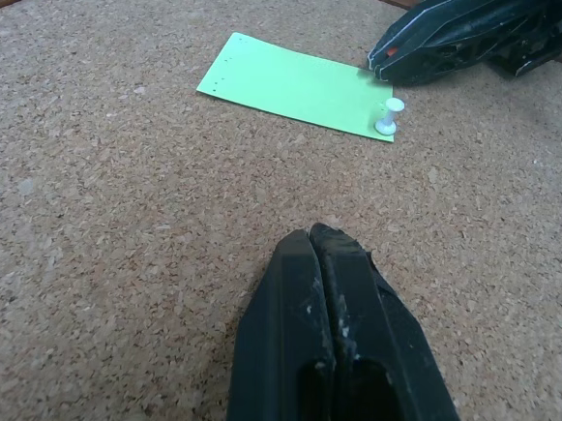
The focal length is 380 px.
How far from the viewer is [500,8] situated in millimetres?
157

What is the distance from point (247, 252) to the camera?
0.342 ft

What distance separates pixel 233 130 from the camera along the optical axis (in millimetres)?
134

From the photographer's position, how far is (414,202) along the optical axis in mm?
126

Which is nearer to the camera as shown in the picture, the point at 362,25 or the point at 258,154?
the point at 258,154

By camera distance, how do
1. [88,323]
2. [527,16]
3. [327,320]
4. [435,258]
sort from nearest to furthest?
1. [327,320]
2. [88,323]
3. [435,258]
4. [527,16]

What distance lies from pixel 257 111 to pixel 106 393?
0.103 metres

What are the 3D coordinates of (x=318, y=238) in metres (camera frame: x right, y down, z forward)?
(0.009, 0.007, 0.093)

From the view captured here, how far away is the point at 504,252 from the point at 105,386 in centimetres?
11.7

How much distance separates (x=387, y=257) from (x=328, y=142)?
0.161 feet

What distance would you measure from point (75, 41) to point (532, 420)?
19.5cm

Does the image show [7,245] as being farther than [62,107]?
No

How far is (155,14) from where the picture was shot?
0.175 meters

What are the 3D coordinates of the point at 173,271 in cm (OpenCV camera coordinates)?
(-2.7, 1.6, 9.7)

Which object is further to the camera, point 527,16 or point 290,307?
point 527,16

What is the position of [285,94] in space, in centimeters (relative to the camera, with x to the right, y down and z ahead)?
(0.2, -4.6, 15.2)

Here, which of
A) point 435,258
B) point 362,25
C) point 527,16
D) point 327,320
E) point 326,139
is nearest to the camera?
point 327,320

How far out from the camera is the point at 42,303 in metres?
0.087

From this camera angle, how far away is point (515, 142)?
159mm

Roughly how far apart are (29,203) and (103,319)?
4.1cm

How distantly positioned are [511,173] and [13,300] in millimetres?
165

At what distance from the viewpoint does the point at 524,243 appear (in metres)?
0.123

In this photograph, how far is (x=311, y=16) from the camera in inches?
7.91
